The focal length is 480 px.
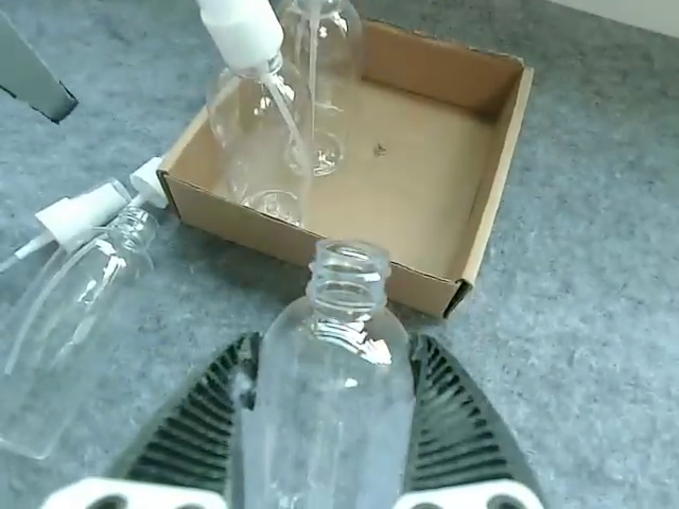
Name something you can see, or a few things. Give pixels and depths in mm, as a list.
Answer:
- box floor (424, 180): 279 mm

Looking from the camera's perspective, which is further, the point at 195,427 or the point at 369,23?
the point at 369,23

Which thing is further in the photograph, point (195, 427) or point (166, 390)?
point (166, 390)

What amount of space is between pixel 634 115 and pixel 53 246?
1.184ft

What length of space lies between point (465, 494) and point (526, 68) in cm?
26.0

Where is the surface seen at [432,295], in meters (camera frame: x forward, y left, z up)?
(0.218, -0.037, -0.018)

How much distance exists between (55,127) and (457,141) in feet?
0.790

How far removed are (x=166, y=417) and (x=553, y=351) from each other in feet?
0.641

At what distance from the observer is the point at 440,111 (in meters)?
0.308

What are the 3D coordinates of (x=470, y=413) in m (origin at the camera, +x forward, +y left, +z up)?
(0.094, -0.023, -0.031)

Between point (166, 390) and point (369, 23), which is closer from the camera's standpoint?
point (166, 390)

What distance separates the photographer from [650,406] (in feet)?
0.725

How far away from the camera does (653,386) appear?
22.6 cm

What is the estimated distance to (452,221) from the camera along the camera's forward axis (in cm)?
26.6

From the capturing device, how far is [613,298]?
24.9cm

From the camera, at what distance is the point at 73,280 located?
0.232 meters

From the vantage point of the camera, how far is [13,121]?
0.284 m

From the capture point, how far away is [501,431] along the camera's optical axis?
8.8 cm
